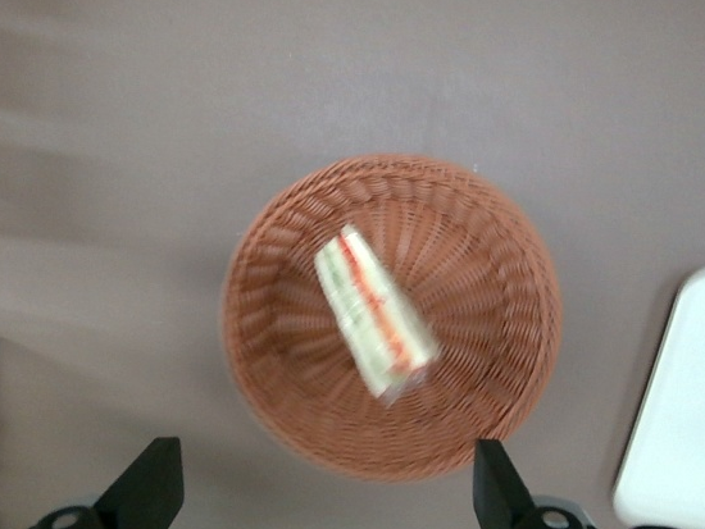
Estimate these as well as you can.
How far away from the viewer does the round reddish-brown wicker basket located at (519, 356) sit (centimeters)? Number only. 43.9
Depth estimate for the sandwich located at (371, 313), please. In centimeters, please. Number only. 38.2
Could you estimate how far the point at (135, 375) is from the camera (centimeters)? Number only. 51.0
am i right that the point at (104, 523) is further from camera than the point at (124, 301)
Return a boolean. false
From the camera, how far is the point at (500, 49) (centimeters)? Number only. 44.0
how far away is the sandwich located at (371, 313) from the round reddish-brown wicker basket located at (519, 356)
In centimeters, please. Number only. 15.4
